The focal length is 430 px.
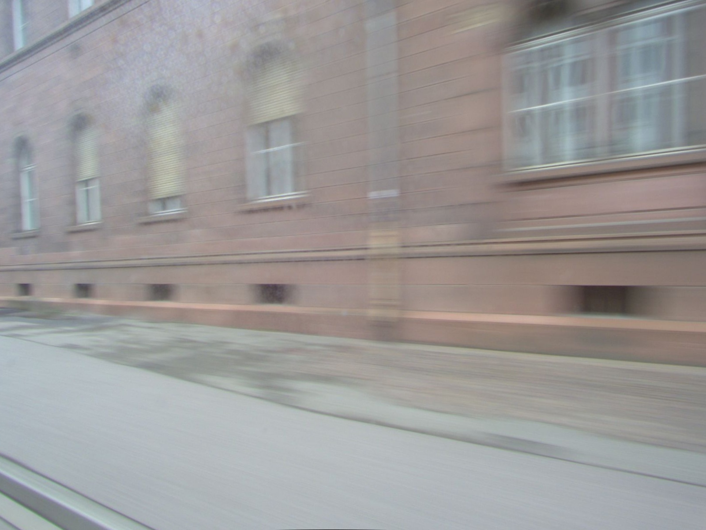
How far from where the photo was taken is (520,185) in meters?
6.15

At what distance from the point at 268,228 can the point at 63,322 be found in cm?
538

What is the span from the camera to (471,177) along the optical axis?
6.19 m

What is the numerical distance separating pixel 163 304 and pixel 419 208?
5999 mm

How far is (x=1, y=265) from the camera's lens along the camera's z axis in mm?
13251

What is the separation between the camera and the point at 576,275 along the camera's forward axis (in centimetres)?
551

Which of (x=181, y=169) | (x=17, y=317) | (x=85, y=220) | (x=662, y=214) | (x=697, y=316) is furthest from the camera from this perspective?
(x=85, y=220)

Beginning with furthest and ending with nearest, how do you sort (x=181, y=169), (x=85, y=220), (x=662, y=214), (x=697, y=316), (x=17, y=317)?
(x=85, y=220)
(x=17, y=317)
(x=181, y=169)
(x=662, y=214)
(x=697, y=316)

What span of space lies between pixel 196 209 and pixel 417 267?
5007 millimetres

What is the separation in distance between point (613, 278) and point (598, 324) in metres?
0.55

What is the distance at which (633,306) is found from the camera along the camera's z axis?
18.1 ft

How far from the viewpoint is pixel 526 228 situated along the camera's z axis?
6.12 metres

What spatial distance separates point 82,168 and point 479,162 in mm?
10561

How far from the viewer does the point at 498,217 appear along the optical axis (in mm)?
6160

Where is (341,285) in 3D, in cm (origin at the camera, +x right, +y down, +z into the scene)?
(-20, 33, 713)

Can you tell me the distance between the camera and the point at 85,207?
11595 mm

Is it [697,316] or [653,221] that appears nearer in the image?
[697,316]

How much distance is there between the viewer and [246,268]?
811 centimetres

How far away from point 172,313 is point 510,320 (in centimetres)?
676

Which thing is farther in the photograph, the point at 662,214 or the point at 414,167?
the point at 414,167

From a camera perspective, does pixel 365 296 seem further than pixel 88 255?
No

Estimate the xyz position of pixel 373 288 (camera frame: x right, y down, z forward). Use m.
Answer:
(0.31, 0.35, 6.85)

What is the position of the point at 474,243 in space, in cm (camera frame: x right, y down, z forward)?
(169, -30, 619)
